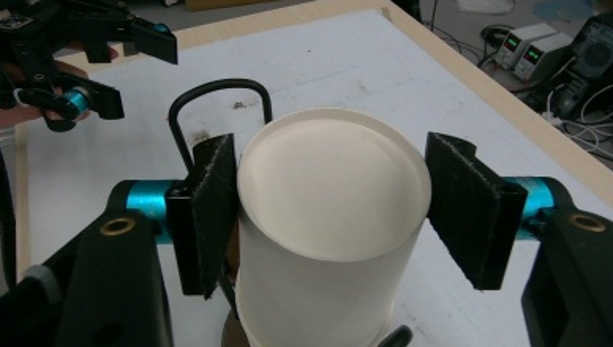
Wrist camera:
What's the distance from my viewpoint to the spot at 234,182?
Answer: 10.2 cm
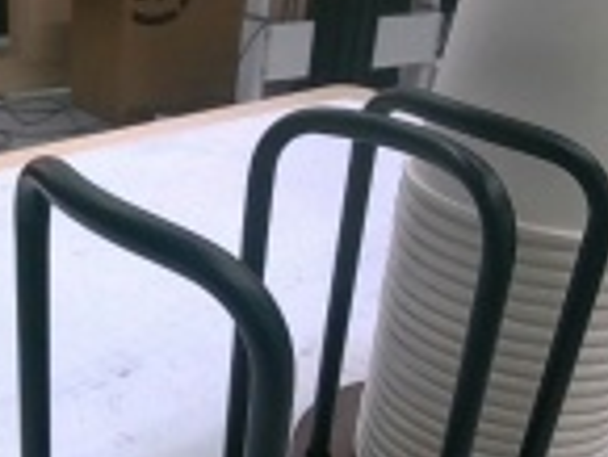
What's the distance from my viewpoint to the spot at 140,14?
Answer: 268.7 cm
